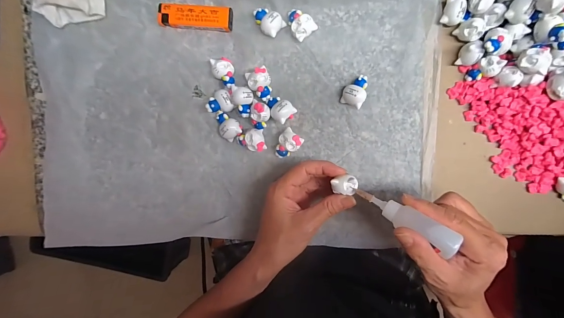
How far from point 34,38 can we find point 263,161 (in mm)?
307

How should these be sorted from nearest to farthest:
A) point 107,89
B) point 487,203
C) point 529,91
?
point 529,91 → point 487,203 → point 107,89

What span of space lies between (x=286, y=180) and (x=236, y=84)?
133 mm

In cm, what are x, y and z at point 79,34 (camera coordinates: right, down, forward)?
(-23.7, -14.6, 34.1)

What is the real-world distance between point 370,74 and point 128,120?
0.291 metres

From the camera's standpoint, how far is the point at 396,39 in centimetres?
30.3

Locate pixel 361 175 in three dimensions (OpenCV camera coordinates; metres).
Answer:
(0.096, 0.020, 0.320)

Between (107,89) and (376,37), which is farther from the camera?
(107,89)

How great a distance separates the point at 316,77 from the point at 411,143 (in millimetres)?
134

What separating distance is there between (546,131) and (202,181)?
380 millimetres

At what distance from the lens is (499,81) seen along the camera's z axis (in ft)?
0.904

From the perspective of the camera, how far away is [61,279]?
146.7cm

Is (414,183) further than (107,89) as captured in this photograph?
No

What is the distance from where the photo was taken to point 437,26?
0.291 m

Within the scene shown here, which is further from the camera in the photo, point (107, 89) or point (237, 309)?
point (107, 89)

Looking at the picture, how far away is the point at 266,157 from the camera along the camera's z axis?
1.091ft

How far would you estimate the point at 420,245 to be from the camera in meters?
0.209

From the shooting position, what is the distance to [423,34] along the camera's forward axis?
295mm

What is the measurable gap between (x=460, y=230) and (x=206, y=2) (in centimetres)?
34.4

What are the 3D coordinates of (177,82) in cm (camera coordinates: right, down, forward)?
(-12.2, -8.9, 33.0)

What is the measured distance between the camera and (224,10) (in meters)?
0.308

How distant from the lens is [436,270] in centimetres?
21.5

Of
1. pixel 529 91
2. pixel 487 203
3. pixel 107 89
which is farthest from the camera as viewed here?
pixel 107 89
